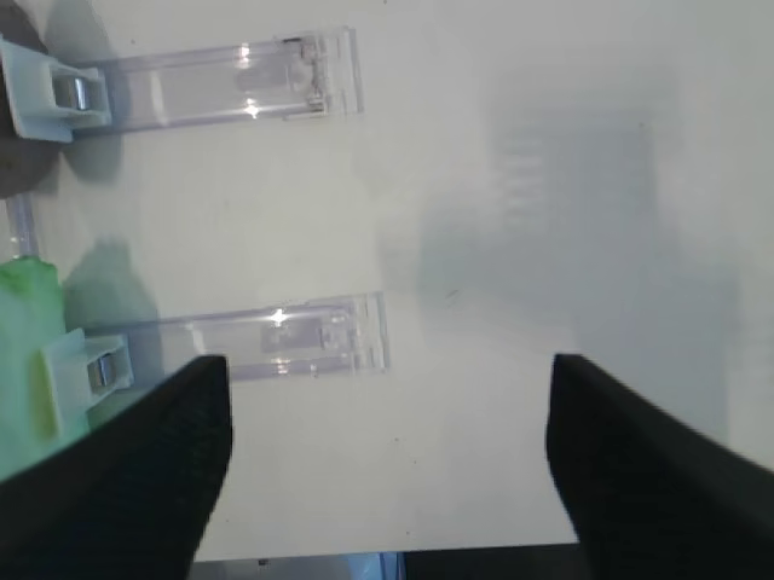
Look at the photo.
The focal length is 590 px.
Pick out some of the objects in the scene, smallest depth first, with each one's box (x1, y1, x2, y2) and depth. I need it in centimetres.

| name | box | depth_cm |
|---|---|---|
| dark brown object | [0, 0, 63, 199] | 24.8 |
| green object | [0, 257, 65, 478] | 24.8 |

